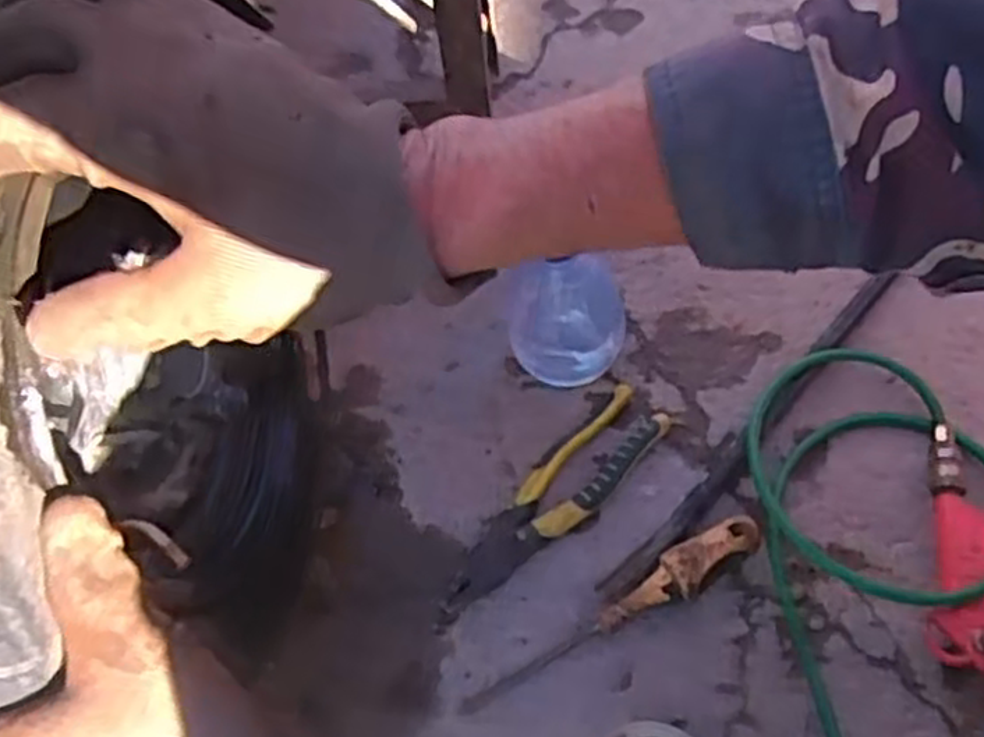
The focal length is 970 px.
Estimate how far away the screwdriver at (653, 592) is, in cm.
61.1
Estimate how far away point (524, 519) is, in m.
0.653
